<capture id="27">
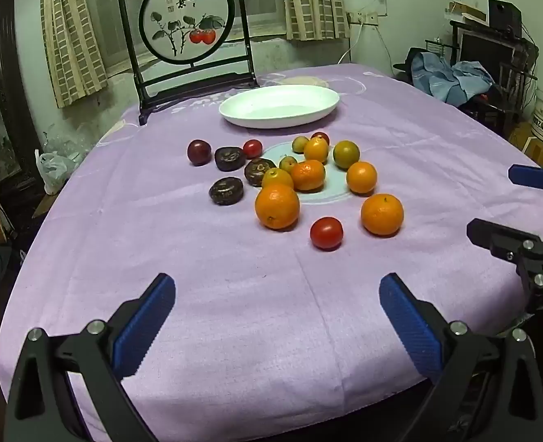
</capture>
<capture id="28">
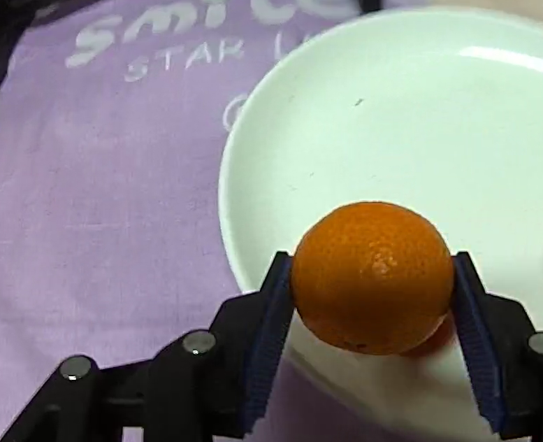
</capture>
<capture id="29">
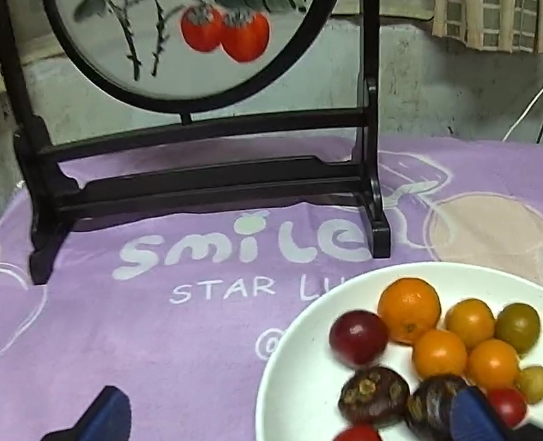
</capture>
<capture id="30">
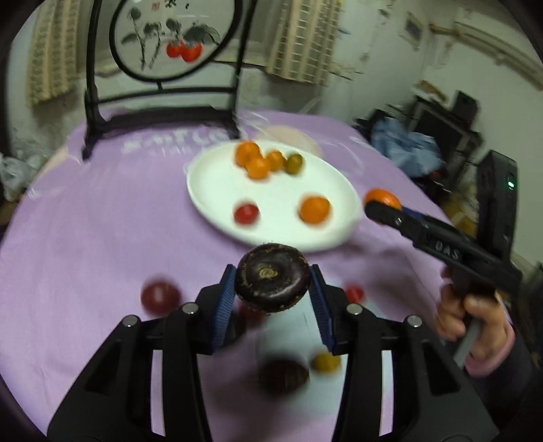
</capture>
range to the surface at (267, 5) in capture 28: 29.3cm
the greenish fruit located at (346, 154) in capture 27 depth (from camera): 30.4cm
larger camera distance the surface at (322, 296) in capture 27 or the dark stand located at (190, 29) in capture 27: The dark stand located at (190, 29) in capture 27
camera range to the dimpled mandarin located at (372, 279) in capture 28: 10.2cm
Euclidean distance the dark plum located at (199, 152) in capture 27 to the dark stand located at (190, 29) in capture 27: 44.8cm
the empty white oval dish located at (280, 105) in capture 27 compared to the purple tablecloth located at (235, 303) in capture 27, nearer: The purple tablecloth
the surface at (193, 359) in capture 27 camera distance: 15.8cm
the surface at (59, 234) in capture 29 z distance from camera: 41.7cm
